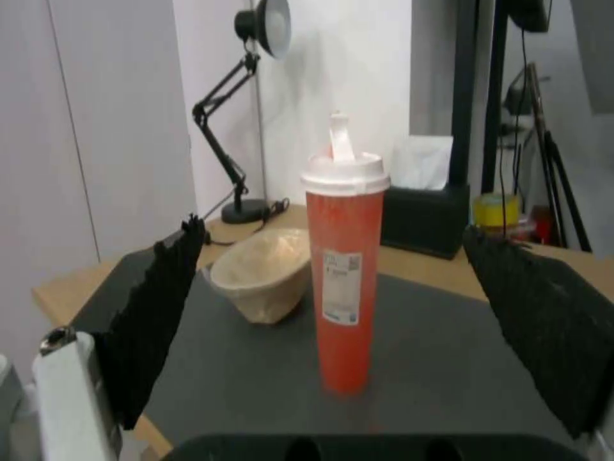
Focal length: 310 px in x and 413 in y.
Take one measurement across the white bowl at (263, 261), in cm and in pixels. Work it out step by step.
Physical size ≈ 13.5 cm
Edge pixels: (242, 241), (300, 298)
Size in pixels = √((300 − 242)² + (298 − 241)²) = 81 px
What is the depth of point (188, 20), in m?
1.179
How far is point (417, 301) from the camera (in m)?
0.487
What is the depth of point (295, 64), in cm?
96.3
